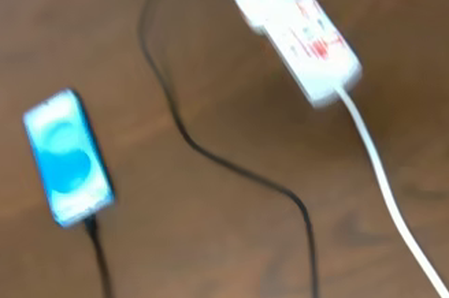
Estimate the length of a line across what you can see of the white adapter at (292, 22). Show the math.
Physical size ≈ 6.7 cm
Edge pixels: (270, 39), (317, 4)
Apparent size = √((317 − 270)² + (39 − 4)²) = 59 px
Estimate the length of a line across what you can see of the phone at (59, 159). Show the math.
Physical size ≈ 7.6 cm
Edge pixels: (38, 167), (97, 147)
Apparent size = √((97 − 38)² + (167 − 147)²) = 62 px
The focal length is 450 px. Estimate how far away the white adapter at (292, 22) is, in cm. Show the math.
Depth = focal length × physical size / apparent size = 450 × 6.7 / 59 = 51.1 cm
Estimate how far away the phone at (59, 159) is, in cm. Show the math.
Depth = focal length × physical size / apparent size = 450 × 7.6 / 62 = 55.2 cm
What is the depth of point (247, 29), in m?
0.526
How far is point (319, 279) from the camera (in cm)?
42.7
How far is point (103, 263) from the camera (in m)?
0.480
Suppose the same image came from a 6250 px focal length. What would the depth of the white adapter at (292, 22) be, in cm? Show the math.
Depth = focal length × physical size / apparent size = 6250 × 6.7 / 59 = 709.7 cm
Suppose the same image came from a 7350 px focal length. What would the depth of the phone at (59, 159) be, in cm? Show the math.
Depth = focal length × physical size / apparent size = 7350 × 7.6 / 62 = 901.0 cm
